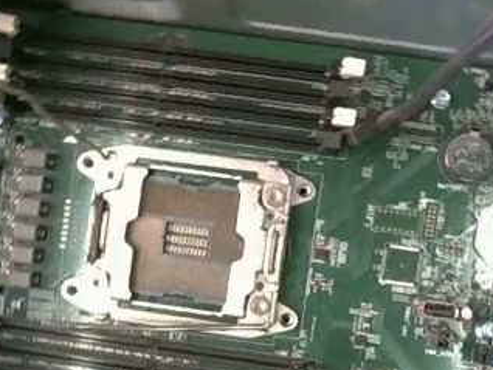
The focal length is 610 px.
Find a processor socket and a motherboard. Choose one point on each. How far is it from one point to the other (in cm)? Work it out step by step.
Processor socket: at (188, 225), depth ≈ 26.5 cm
Motherboard: at (132, 260), depth ≈ 26.3 cm
Gap across the image ≈ 2.8 cm
Depth gap = 26.5 - 26.3 = 0.2 cm
Distance = √(gap across the image² + depth gap²) = √(2.8² + 0.2²) = 2.8 cm
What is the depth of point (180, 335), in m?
0.267
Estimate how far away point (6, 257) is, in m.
0.269
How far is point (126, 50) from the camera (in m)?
0.263
